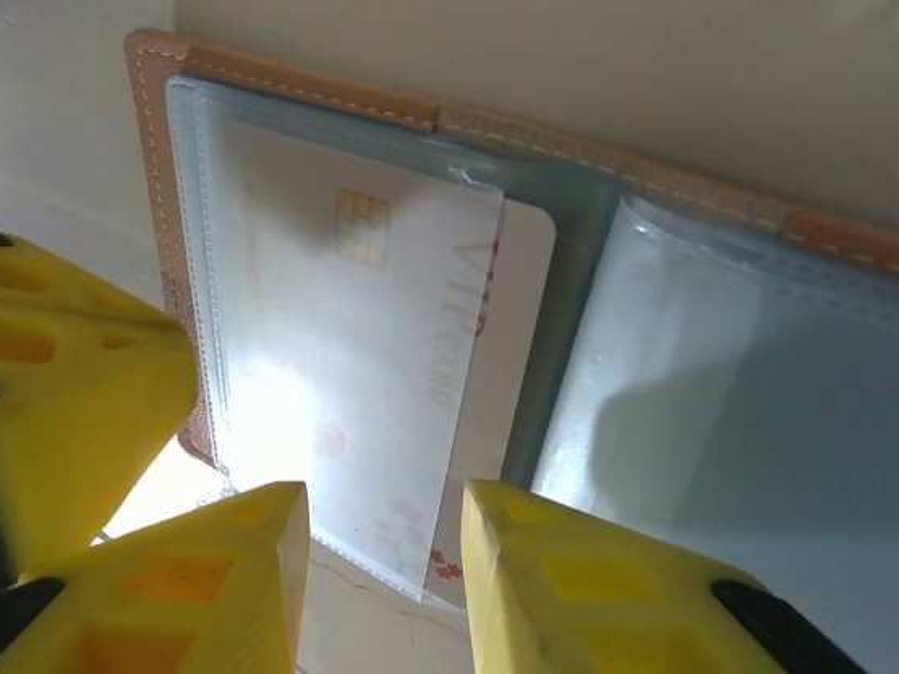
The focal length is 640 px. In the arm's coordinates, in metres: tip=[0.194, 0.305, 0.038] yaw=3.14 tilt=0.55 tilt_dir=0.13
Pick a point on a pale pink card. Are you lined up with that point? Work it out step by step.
Pale pink card: pixel (366, 334)
Going straight down, the gripper lands at: (440, 442)
Gap right in the picture ≈ -0.014 m
Gap up in the picture ≈ 0.017 m
Picture right, in the arm's axes = (cos(yaw), sin(yaw)) = (cos(3.14), sin(3.14)) = (-1.000, 0.002)
Picture up, in the arm's axes = (-sin(yaw), cos(yaw)) = (-0.002, -1.000)
Move = gap right × picture right + gap up × picture up = -0.014 × (-1.000, 0.002) + 0.017 × (-0.002, -1.000) = (0.014, -0.017) m
New position = tip + move = (0.194, 0.305) + (0.014, -0.017) = (0.208, 0.288) m
Length of the move = √(0.014² + (-0.017)²) = 0.022 m
Lined up (within 0.02 m)? 0.022 ≥ 0.02, so no
